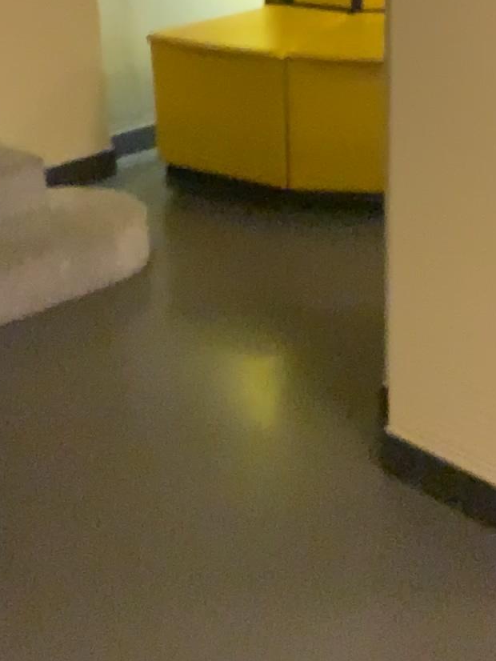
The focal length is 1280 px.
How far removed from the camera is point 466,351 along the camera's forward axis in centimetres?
230

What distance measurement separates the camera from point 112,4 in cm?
421

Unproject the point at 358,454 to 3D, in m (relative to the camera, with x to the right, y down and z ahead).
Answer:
(0.22, 0.25, 2.64)

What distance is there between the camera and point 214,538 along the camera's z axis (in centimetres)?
241

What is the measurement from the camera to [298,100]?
12.4 feet

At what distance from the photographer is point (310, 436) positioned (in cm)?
272

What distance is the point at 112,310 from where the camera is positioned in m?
3.31

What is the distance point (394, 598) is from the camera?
2.23 metres

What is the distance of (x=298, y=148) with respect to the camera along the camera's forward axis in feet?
12.7

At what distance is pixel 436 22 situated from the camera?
2105mm
